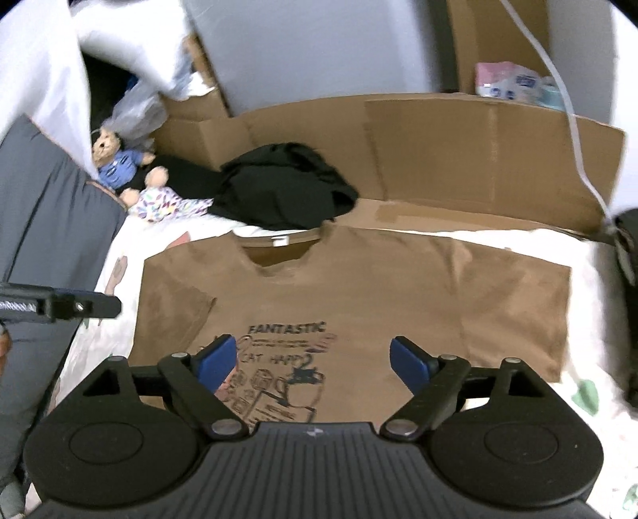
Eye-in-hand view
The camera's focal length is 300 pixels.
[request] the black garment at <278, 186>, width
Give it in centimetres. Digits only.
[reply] 17.8
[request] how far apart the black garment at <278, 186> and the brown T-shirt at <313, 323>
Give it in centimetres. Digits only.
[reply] 27.9
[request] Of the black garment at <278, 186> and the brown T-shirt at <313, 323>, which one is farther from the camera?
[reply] black garment
